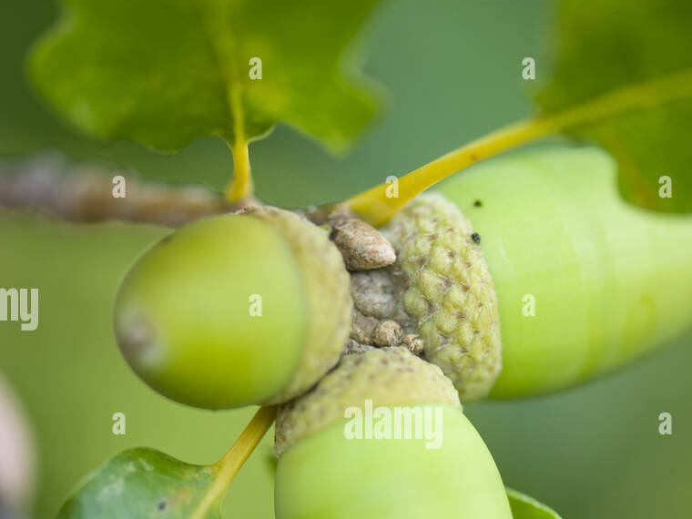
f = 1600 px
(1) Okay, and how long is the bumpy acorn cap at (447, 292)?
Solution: around 0.6 inches
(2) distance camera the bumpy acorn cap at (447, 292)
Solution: around 4.7 inches
